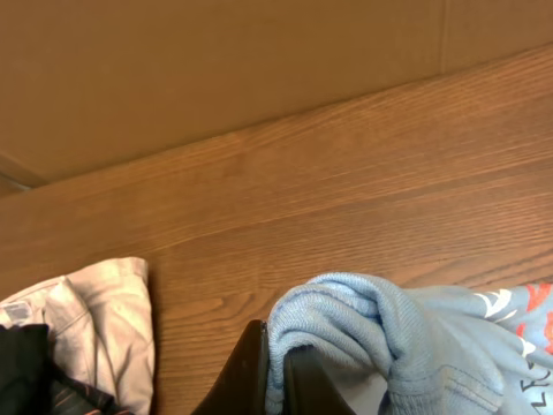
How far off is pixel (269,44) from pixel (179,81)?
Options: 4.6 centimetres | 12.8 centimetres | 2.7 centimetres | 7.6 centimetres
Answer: 12.8 centimetres
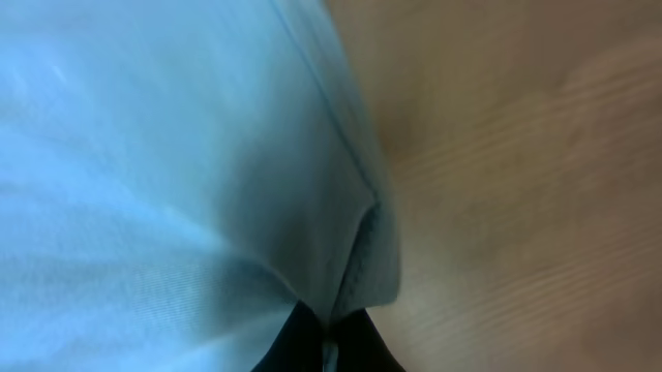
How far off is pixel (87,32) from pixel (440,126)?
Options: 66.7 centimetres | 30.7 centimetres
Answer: 30.7 centimetres
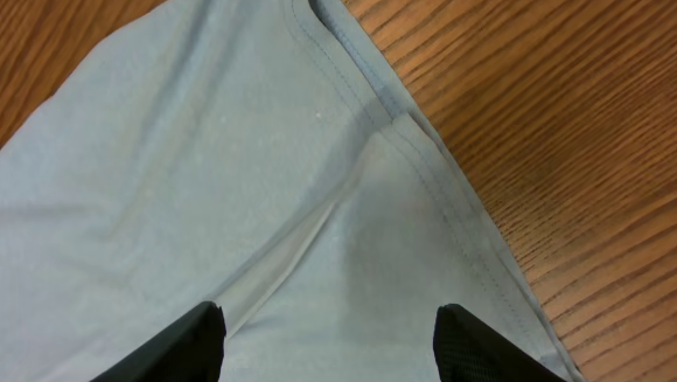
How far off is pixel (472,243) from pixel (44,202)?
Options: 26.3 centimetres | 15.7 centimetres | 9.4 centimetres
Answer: 26.3 centimetres
